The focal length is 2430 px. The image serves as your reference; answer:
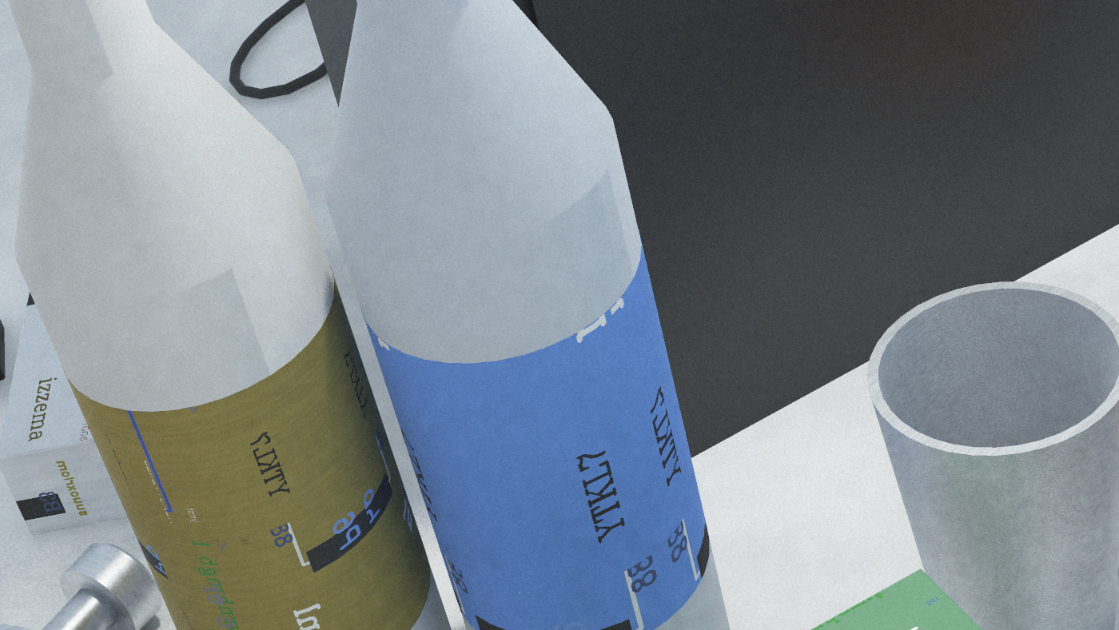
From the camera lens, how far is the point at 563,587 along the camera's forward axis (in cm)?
66.2

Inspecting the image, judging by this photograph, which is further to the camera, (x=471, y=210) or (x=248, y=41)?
(x=248, y=41)

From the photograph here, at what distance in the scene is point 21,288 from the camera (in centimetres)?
94.5

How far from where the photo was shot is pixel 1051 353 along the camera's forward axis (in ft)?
2.210

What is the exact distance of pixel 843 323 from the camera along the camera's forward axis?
2.614ft

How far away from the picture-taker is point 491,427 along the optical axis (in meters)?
0.626

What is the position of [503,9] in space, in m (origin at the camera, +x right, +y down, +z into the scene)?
(-0.014, -0.074, 0.586)

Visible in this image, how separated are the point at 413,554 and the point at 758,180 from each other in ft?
0.521

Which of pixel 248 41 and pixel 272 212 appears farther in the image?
pixel 248 41

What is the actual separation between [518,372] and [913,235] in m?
0.223

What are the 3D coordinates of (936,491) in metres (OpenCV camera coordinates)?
(0.099, 0.046, 0.639)

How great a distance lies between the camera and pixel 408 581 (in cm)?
69.5

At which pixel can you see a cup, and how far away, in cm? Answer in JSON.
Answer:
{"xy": [1016, 501], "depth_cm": 63.0}

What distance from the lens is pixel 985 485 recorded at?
62.8 centimetres

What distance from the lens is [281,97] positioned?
3.327ft

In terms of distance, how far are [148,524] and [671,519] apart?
0.143 metres

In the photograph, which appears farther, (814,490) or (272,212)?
(814,490)

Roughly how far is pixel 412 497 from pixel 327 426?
0.162 metres
